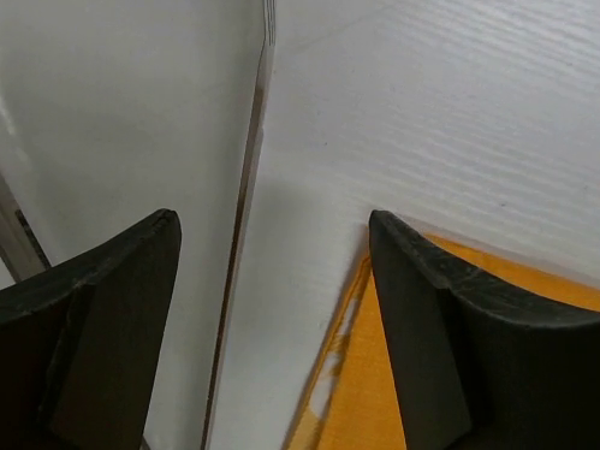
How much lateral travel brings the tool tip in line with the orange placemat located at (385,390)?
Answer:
48mm right.
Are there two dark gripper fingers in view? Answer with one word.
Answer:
Yes
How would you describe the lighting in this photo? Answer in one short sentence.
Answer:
The lighting is rather dim.
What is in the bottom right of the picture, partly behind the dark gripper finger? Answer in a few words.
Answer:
An orange cloth
